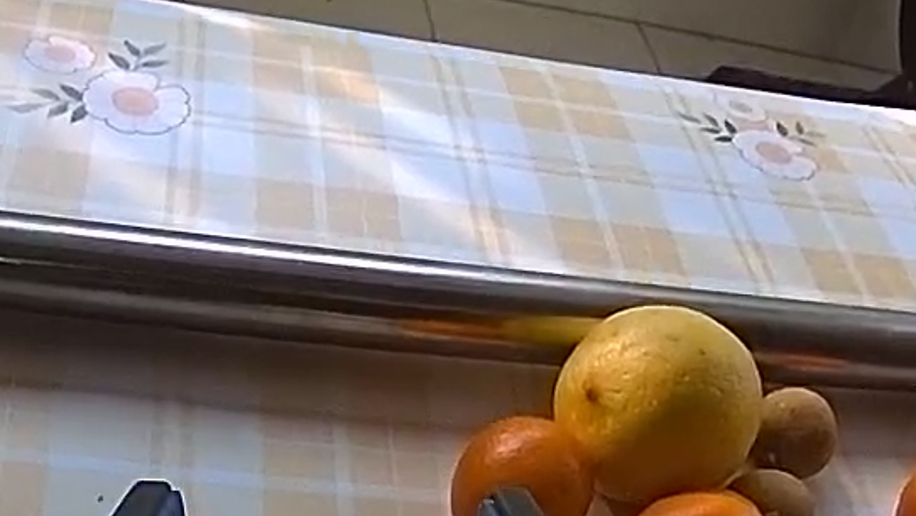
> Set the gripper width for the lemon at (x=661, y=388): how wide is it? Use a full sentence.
The lemon at (x=661, y=388) is approximately 0.057 m in width.
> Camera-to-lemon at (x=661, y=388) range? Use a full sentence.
The lemon at (x=661, y=388) appears at a camera distance of 0.319 m.
